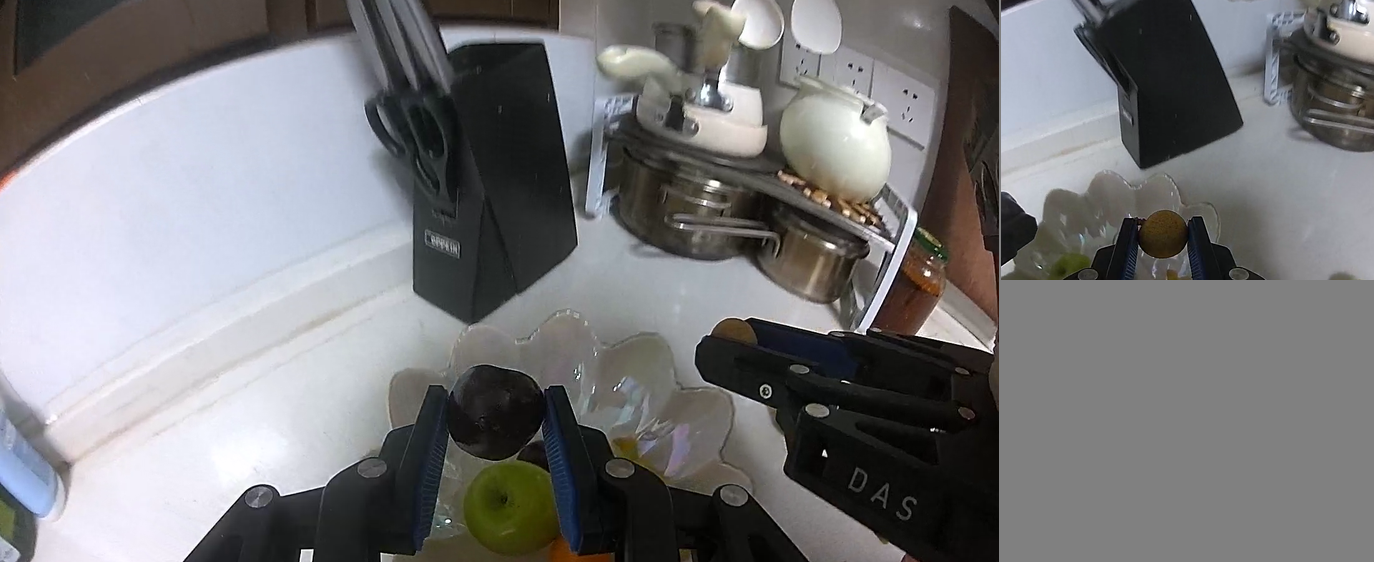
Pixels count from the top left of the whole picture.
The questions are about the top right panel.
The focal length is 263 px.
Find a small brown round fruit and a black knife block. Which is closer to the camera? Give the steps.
Small brown round fruit: at (1162, 233), depth ~ 10.6 cm
Black knife block: at (1167, 72), depth ~ 28.4 cm
Compare the depths: 10.6 < 28.4
Closer: small brown round fruit
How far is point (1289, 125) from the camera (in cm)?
38.9
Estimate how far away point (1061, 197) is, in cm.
25.1
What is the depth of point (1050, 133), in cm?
39.2
